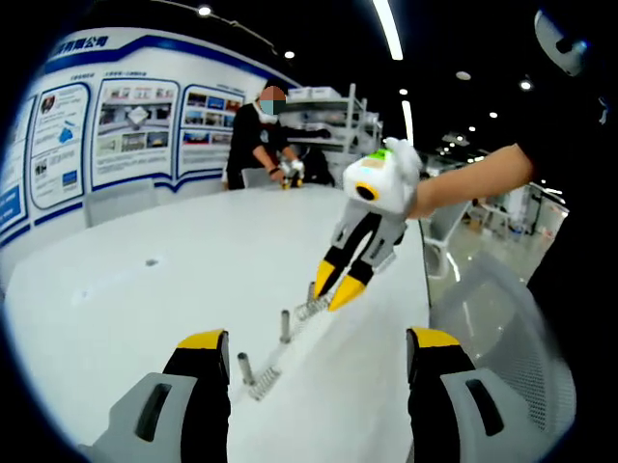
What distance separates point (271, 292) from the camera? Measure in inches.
14.7 in.

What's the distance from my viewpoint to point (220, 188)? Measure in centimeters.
242.7 cm.

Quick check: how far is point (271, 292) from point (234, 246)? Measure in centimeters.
22.6 cm.

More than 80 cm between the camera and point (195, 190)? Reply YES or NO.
YES.

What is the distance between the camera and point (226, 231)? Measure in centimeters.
62.9 cm.

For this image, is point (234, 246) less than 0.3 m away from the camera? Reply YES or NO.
NO.

